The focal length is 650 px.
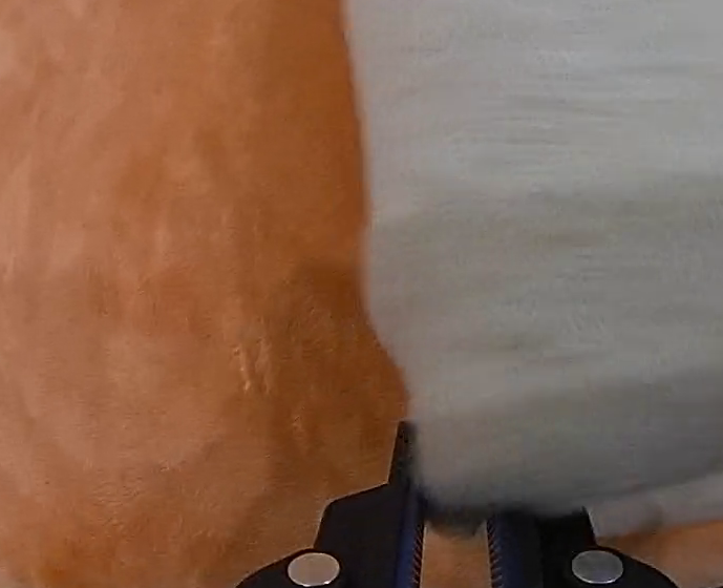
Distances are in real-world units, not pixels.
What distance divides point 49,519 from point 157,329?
6.0 centimetres

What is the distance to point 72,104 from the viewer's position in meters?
0.198

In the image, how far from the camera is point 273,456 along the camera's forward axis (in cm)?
16.4

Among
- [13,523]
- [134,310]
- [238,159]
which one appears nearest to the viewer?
[13,523]

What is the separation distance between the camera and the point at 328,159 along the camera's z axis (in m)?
0.200

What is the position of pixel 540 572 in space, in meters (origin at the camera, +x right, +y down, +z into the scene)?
(0.023, 0.038, 0.080)

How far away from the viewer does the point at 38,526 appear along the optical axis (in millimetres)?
147

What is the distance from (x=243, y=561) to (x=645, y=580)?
0.108 metres

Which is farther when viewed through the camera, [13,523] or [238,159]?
[238,159]

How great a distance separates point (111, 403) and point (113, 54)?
0.123m

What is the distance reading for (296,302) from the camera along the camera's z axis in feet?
0.593

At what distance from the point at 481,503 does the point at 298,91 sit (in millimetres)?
154

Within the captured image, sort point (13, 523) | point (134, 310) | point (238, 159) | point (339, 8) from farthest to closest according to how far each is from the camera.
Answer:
point (339, 8), point (238, 159), point (134, 310), point (13, 523)

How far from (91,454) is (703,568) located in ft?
0.590

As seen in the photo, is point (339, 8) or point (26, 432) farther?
point (339, 8)

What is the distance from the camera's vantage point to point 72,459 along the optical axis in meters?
0.155

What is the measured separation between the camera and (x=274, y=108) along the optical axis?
0.674 ft

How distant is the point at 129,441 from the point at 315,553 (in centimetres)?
9.3

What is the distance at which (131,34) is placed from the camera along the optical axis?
0.213m

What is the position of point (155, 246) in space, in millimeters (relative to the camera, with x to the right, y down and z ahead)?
(-60, -13, 182)

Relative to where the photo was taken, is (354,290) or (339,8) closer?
(354,290)

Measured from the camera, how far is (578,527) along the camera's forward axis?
0.089m

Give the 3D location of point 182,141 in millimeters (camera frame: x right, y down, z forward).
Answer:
(-58, -48, 197)
